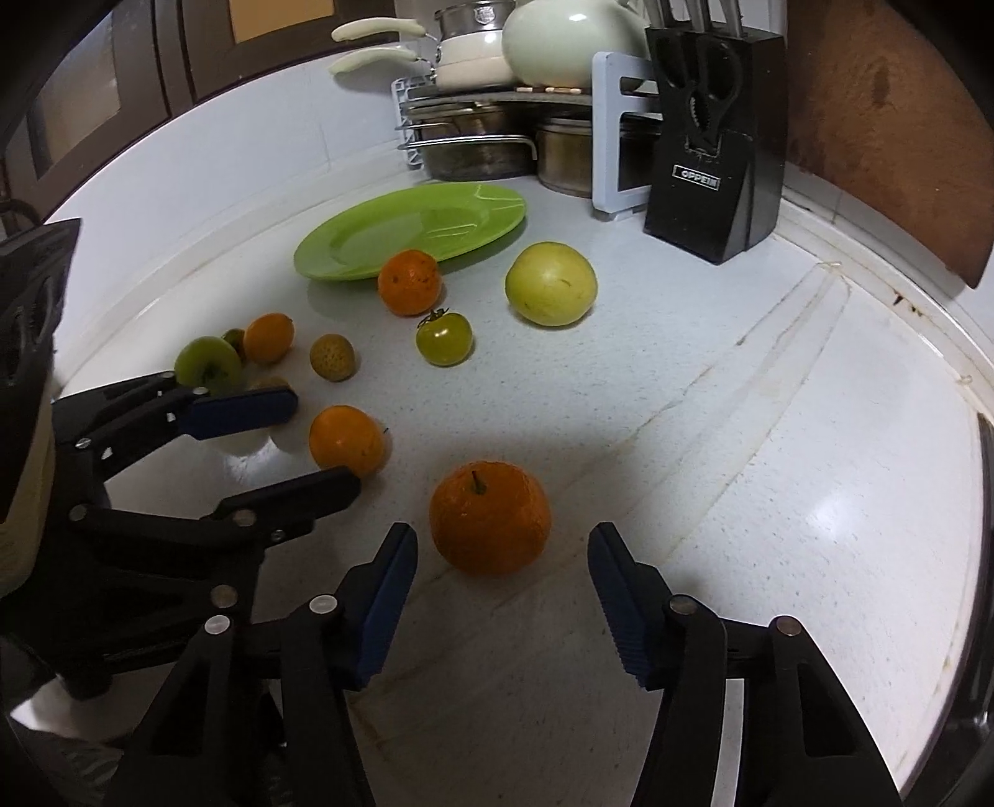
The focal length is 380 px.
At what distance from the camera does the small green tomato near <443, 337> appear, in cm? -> 18.9 cm.
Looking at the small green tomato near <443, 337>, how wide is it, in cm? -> 3.0 cm.
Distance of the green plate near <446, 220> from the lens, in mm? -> 334 mm.
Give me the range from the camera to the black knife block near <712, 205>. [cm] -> 23.6 cm.
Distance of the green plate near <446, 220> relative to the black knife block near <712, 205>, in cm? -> 24.5 cm.
